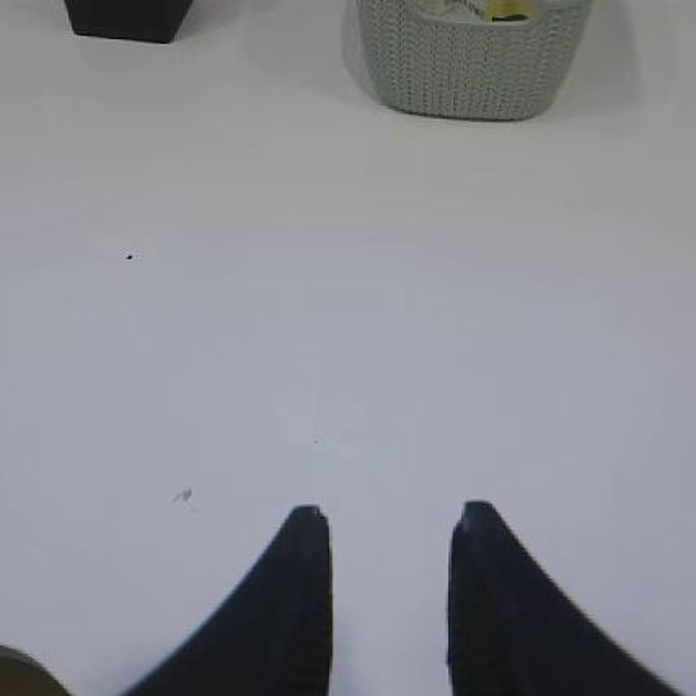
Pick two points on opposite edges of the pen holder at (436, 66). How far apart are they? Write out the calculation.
Actual size ~ 13.1 cm
Opposite edges: (367, 60), (571, 60)
Size in the image = 571 - 367 = 204 px
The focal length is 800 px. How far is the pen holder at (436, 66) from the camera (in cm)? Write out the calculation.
Distance from the camera = focal length * actual size / size in the image = 800 * 13.1 / 204 = 51.4 cm
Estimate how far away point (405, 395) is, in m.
0.406
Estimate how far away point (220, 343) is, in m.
0.422
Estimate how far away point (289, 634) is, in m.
0.082
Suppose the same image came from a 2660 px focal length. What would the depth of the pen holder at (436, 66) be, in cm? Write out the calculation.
Distance from the camera = focal length * actual size / size in the image = 2660 * 13.1 / 204 = 170.8 cm
